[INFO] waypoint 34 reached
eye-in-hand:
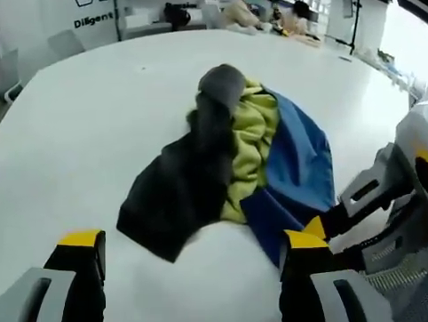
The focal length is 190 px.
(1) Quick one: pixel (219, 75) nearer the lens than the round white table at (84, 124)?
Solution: yes
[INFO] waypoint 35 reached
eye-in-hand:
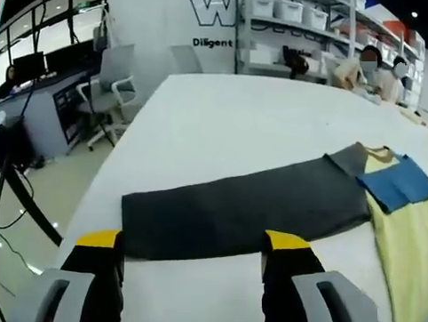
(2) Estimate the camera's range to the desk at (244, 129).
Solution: 37 centimetres or so.
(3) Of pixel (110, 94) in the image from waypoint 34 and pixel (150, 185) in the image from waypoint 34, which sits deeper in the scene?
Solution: Pixel (110, 94) in the image from waypoint 34 is the farther one.
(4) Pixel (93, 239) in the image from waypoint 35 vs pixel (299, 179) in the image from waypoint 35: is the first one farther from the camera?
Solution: no
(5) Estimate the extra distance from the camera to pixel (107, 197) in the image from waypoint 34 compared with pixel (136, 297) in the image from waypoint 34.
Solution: My estimate is 6 centimetres.
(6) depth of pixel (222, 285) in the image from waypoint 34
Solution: Depth: 13 centimetres.
